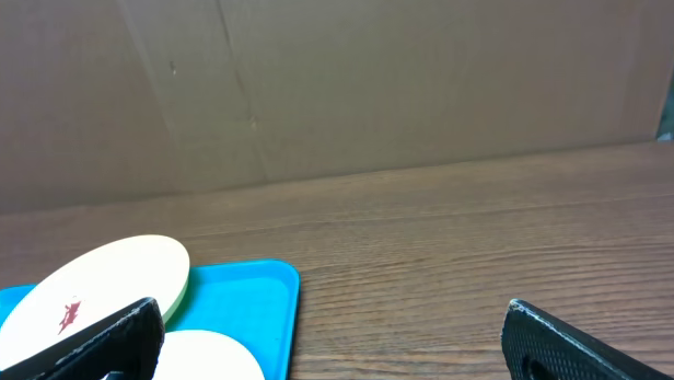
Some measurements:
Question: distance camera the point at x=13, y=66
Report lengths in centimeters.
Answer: around 56.5cm

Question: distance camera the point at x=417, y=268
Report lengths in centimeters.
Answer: around 38.2cm

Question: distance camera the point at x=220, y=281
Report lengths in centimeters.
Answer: around 40.6cm

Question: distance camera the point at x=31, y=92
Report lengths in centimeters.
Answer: around 58.5cm

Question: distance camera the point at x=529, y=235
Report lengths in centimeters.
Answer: around 40.3cm

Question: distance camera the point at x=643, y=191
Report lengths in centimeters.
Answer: around 44.6cm

